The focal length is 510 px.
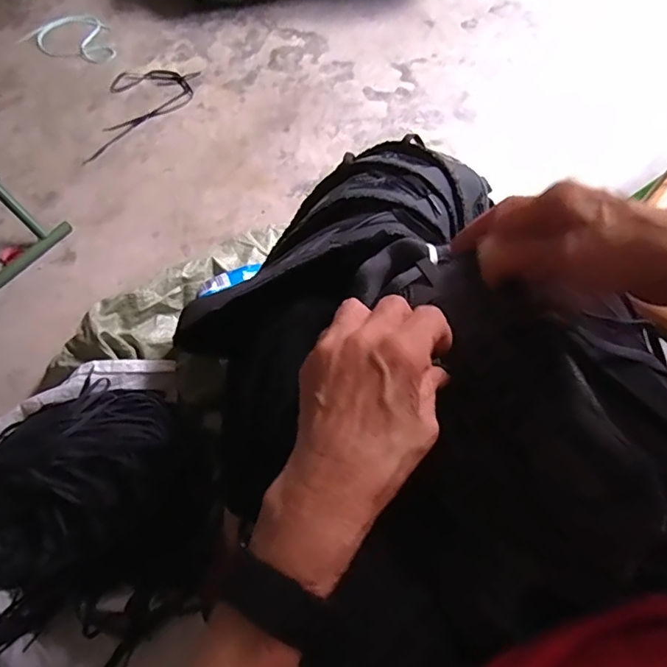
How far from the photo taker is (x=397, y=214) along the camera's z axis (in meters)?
0.424

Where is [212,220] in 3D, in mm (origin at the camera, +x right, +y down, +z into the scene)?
(-253, -236, 1072)

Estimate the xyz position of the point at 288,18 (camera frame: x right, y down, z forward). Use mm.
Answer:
(-125, -887, 1438)

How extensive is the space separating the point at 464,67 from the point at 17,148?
1.115 metres

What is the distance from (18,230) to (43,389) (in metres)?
0.449

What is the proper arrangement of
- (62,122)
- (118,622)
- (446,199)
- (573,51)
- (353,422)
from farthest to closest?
(573,51)
(62,122)
(118,622)
(446,199)
(353,422)

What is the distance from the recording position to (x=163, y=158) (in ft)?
3.830

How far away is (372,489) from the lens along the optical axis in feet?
0.780

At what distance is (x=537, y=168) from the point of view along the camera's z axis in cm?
120.0

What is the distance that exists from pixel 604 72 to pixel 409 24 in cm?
53.2

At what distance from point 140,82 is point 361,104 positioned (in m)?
0.569

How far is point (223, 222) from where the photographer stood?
1.063 m

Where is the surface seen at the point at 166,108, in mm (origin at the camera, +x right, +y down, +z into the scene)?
(-413, -554, 1263)

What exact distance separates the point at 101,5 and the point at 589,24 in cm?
142.7

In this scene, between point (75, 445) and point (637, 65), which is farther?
point (637, 65)

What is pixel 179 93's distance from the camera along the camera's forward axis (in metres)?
1.301

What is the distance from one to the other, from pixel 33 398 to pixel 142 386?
16.4 cm

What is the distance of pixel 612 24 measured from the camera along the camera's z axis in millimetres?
1450

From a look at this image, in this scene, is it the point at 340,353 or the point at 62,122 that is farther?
the point at 62,122

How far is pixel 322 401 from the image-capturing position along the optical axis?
259 mm

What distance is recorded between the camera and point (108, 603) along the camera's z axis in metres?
0.672

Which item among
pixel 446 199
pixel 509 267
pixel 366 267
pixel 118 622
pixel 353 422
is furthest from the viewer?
pixel 118 622

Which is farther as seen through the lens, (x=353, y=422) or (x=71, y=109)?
(x=71, y=109)
